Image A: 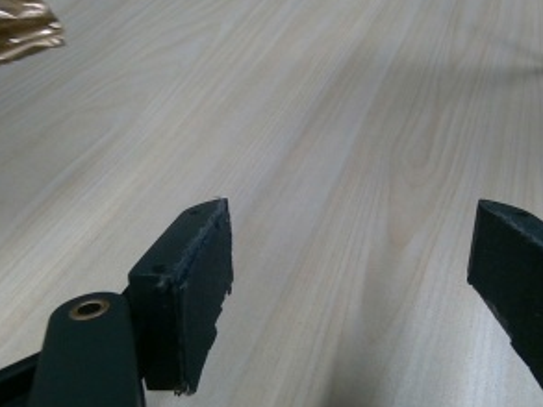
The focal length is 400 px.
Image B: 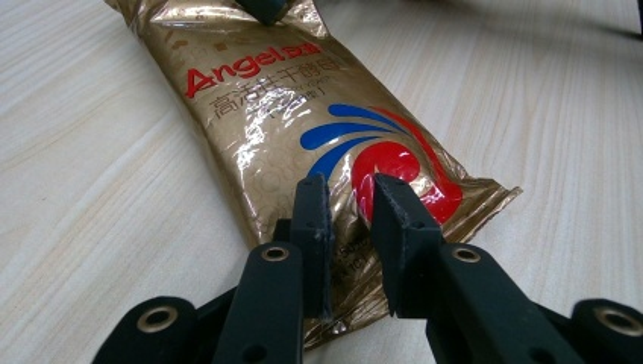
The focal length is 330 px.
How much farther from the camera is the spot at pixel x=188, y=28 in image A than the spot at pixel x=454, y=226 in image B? 19.6 centimetres
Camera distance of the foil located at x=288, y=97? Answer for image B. 11.7 centimetres
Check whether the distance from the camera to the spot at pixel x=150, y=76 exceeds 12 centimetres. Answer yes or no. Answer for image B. yes
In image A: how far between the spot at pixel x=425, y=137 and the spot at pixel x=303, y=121 6.8 centimetres
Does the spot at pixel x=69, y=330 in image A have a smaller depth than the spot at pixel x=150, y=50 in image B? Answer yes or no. yes
